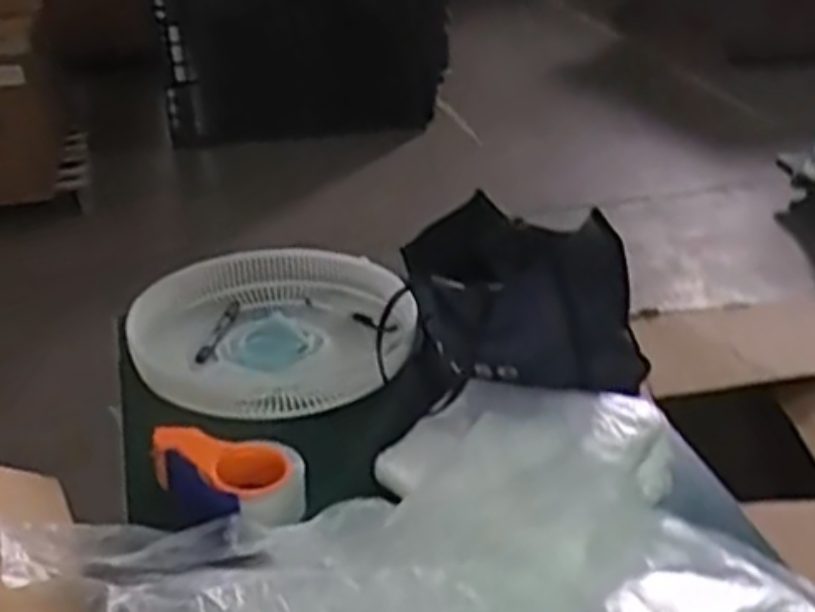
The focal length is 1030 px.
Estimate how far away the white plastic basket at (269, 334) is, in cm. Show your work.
Edges: (126, 343), (417, 324)
True span: about 37.6 cm
Span in the image = sqrt((417 - 126)^2 + (343 - 324)^2) = 292 px
Distance = focal length * true span / span in the image = 1030 * 37.6 / 292 = 132.6 cm
